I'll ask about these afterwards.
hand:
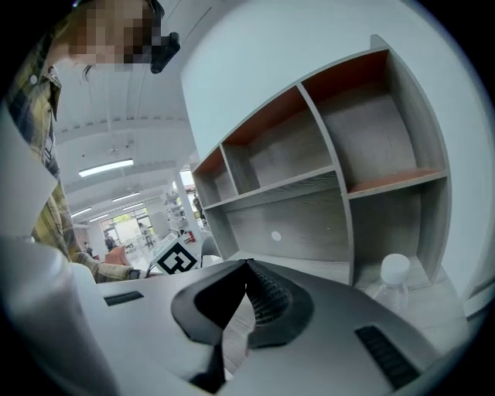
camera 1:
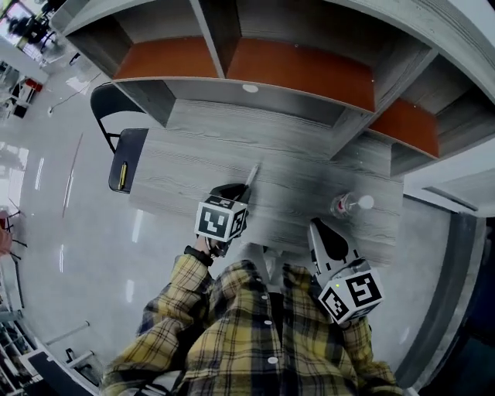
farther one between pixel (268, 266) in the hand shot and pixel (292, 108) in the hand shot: Pixel (292, 108) in the hand shot.
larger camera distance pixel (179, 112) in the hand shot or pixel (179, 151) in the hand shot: Pixel (179, 151) in the hand shot.
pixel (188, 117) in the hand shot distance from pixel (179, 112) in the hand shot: 0.26 meters.
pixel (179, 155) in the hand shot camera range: 3.02 meters.
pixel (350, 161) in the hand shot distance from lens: 0.26 meters.
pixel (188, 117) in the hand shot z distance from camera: 1.88 meters.
